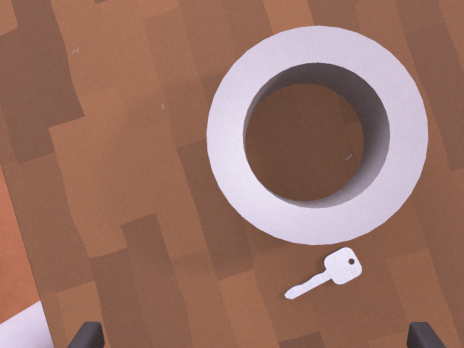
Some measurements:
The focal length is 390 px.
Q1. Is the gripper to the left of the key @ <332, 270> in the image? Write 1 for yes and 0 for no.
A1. 1

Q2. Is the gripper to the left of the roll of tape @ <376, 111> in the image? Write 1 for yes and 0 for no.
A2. 1

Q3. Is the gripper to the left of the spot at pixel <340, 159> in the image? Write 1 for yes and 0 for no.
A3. 1

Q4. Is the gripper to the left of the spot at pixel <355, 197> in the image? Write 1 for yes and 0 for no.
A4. 1

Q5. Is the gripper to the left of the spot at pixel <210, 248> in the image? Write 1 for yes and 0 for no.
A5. 0

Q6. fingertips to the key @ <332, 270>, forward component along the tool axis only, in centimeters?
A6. Roughly 11.9 cm

